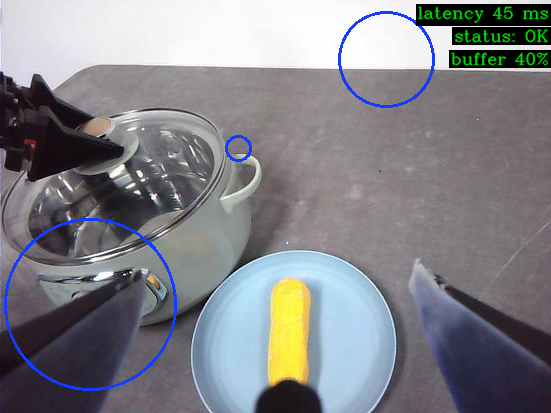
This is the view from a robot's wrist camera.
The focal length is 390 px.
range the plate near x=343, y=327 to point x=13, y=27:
109.7 centimeters
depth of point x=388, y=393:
35.3 centimeters
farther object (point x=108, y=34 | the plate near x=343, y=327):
point x=108, y=34
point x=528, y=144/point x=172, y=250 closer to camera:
point x=172, y=250
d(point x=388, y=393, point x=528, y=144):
39.8 centimeters
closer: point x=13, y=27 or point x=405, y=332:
point x=405, y=332
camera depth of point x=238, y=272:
44.1 centimeters
